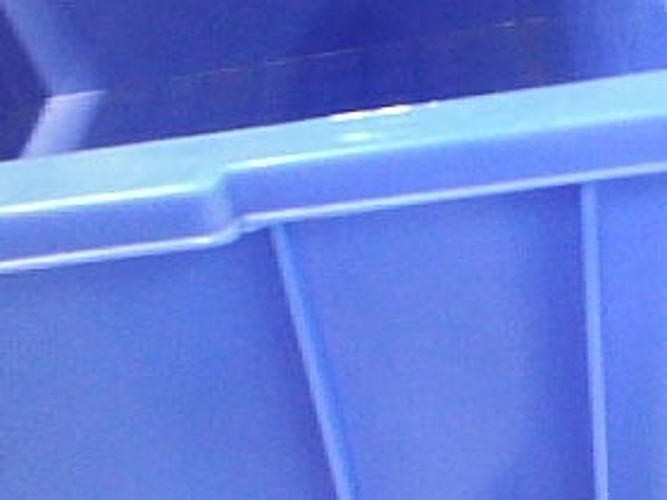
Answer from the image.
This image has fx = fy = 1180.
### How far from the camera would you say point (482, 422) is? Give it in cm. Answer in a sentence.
Relative to the camera, point (482, 422) sits at a depth of 29.1 cm.

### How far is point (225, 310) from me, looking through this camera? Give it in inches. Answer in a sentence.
The range from the camera to point (225, 310) is 10.7 in.

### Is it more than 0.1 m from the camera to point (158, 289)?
yes

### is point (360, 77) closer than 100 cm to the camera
yes

